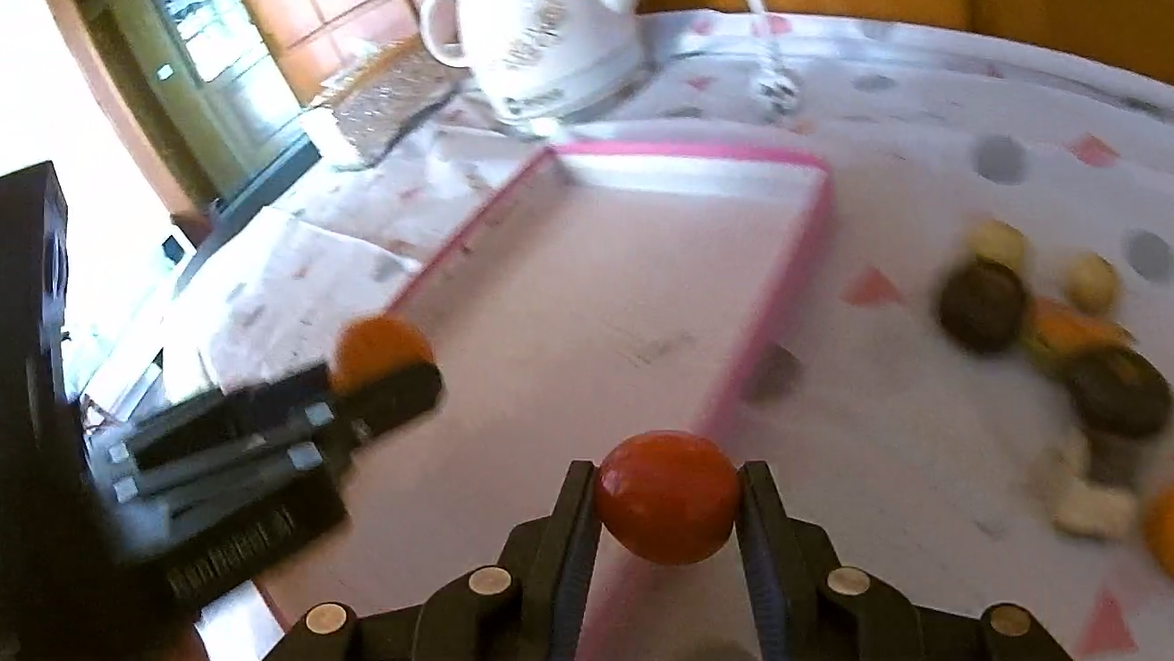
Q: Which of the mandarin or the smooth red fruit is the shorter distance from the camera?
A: the smooth red fruit
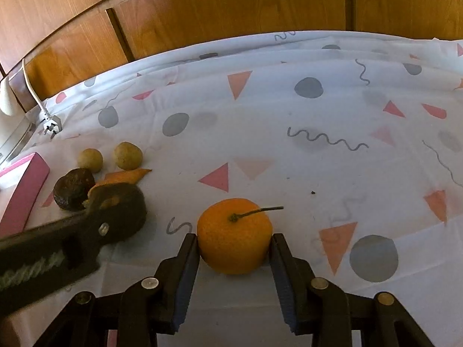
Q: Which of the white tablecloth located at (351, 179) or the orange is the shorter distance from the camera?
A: the orange
